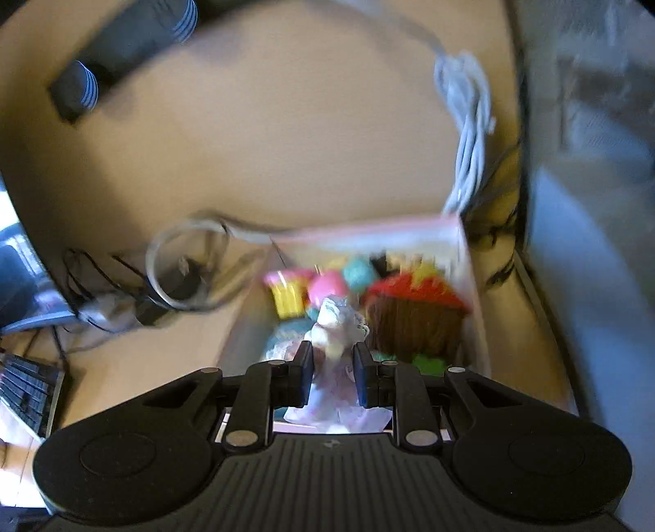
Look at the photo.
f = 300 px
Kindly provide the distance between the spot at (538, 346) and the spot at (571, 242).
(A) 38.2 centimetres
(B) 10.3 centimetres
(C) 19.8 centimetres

(B)

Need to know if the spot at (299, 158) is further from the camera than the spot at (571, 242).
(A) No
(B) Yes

(B)

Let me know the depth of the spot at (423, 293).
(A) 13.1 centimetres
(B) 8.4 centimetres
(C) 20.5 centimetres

(C)

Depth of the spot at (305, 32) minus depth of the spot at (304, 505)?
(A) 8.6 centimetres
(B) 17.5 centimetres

(B)

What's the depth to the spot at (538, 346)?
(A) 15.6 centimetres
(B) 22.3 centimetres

(B)

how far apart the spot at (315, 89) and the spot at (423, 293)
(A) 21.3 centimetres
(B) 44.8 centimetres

(A)

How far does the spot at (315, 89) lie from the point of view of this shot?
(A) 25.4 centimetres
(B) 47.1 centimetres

(A)

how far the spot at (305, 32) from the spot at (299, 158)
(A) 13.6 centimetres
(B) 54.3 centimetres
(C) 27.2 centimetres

(A)

